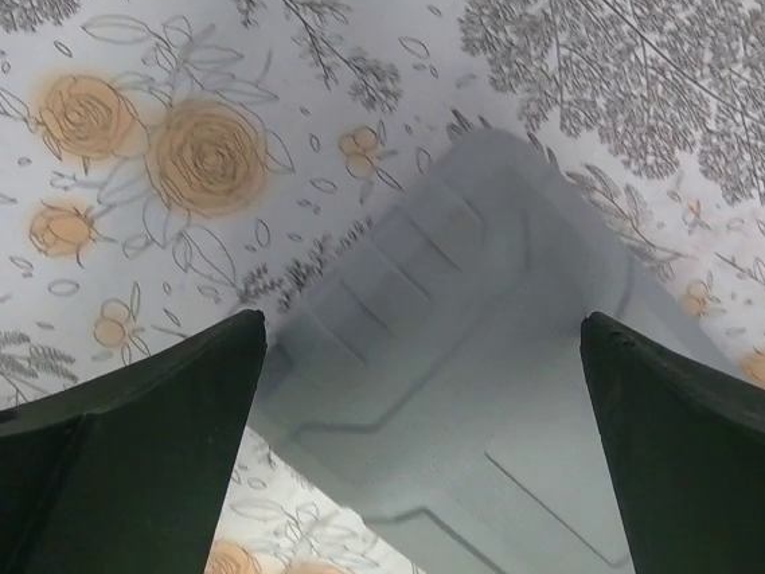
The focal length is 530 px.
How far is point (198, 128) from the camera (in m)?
0.177
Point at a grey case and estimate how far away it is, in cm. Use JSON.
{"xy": [422, 391], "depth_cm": 14.9}
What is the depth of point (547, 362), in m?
0.153
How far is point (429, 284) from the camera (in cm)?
14.5
